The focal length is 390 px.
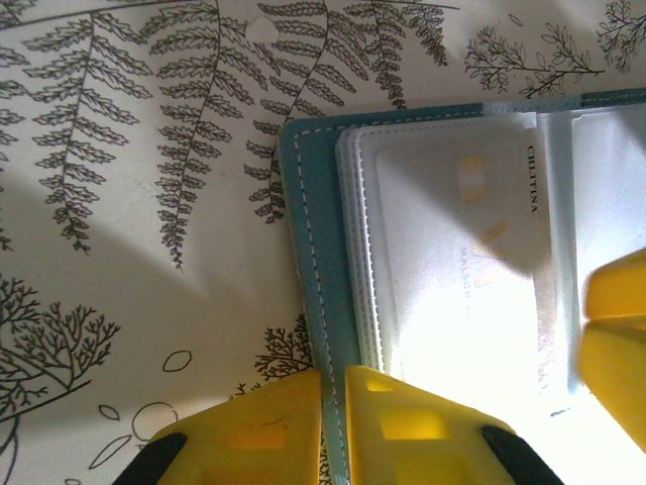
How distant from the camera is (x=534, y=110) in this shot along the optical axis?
11.3 cm

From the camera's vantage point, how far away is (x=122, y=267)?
80mm

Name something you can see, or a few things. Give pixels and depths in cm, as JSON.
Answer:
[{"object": "open teal card holder", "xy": [308, 254], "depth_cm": 9.0}, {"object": "fern-print table", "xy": [152, 304], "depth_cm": 8.3}]

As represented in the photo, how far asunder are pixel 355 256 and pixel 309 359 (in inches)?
1.13

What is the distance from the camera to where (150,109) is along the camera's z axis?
8.0 centimetres

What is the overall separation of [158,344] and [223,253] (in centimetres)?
2.4

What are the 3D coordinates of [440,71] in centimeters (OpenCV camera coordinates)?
(3.1, -4.7, 10.6)

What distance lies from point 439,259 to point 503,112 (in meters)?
0.04

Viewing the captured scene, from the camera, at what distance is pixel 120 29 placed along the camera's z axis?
7.6 centimetres

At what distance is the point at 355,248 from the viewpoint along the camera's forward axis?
0.300ft

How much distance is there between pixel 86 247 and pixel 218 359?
36mm

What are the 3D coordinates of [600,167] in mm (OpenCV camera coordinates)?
(87, -24, 124)

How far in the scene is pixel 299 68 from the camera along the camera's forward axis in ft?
0.30

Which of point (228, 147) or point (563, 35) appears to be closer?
point (228, 147)

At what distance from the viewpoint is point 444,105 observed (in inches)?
4.23

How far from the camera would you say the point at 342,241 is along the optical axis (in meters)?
0.09

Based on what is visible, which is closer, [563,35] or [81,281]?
[81,281]
